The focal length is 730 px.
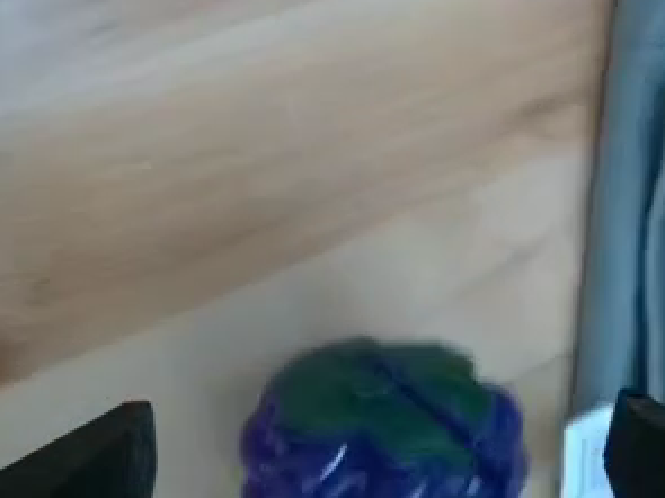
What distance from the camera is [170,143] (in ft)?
0.424

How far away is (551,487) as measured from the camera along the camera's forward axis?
16.6 cm

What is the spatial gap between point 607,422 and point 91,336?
10.9cm

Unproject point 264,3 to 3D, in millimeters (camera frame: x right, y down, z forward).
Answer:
(-12, -43, 132)

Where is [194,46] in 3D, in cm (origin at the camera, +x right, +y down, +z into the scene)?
(-2.4, -3.5, 12.9)

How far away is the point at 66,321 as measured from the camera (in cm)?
12.6

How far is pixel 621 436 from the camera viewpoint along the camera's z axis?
0.102 metres

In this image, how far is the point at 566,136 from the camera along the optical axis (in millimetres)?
158

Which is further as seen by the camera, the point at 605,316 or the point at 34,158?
the point at 605,316

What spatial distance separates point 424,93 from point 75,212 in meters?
0.070

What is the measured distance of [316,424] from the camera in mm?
118

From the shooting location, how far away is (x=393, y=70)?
0.467 feet

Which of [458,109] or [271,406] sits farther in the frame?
[458,109]

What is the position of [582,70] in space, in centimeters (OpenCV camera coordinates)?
(5.2, -3.7, 15.7)

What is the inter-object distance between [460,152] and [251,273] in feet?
0.161

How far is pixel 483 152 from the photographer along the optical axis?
0.496ft

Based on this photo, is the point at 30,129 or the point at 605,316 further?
the point at 605,316

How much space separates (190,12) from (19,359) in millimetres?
67

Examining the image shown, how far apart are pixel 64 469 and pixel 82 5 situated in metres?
0.079

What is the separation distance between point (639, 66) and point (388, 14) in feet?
0.176

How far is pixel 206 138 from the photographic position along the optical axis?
0.131 metres
